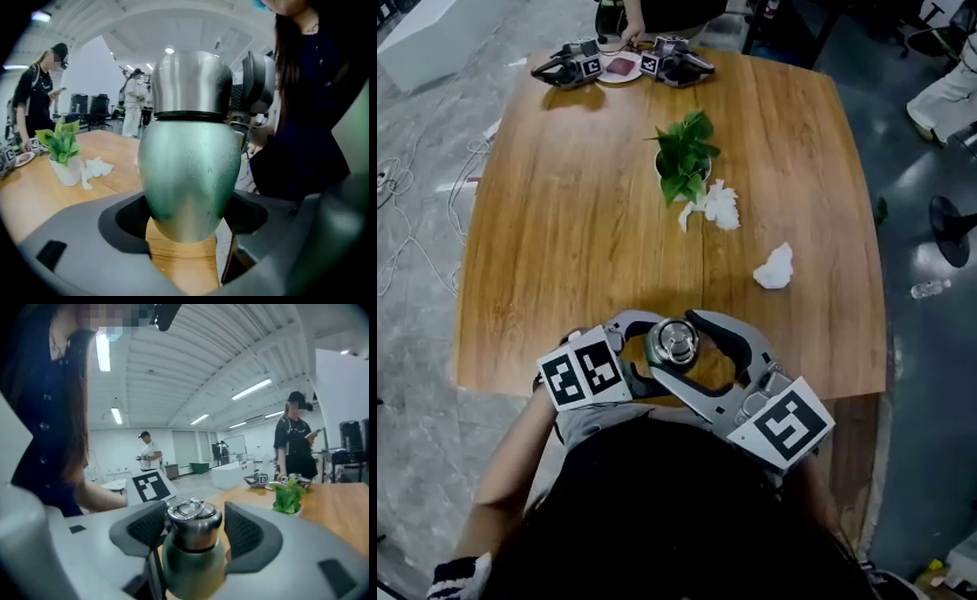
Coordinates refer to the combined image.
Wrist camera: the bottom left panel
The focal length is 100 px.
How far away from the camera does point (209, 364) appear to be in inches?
60.95

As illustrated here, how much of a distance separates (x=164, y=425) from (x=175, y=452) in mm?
1363

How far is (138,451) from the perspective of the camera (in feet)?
13.232

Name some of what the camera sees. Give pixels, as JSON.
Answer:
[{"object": "lid", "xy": [192, 522]}]

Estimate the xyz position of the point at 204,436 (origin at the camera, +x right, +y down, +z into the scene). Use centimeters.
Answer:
(110.4, -84.5, 527.9)

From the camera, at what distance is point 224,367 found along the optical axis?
156.7cm

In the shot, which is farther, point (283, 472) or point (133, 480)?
point (283, 472)

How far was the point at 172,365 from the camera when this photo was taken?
1.532 meters

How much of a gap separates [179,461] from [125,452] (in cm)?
245.6

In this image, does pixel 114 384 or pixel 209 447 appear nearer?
pixel 114 384

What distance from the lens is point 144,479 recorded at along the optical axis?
174mm

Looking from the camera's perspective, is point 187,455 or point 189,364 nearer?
point 189,364

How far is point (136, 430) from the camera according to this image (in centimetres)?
413.4

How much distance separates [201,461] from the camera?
5061 millimetres

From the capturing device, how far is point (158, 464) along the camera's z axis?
78.13 inches

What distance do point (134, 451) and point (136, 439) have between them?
1.697 ft

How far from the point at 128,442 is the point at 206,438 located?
388.1 cm

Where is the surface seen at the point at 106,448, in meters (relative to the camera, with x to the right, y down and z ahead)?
(-3.222, -0.174, 3.487)
